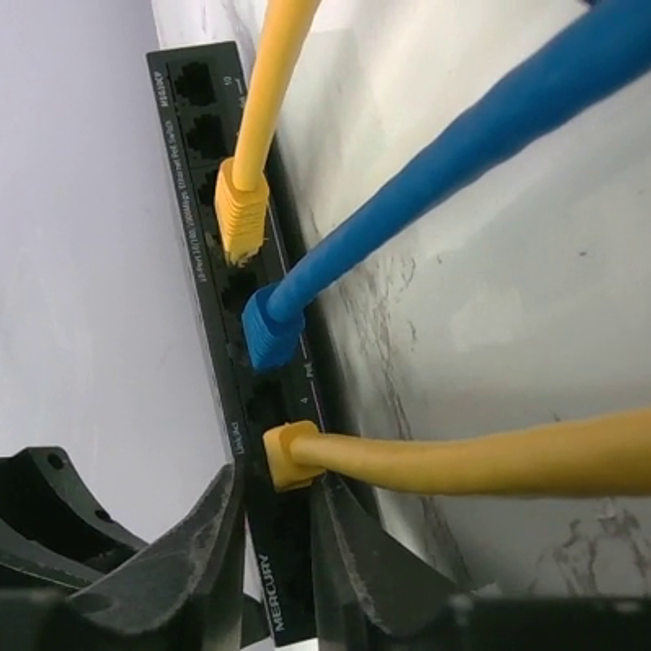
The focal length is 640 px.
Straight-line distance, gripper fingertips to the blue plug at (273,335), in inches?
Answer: The blue plug at (273,335) is 1.4 in away.
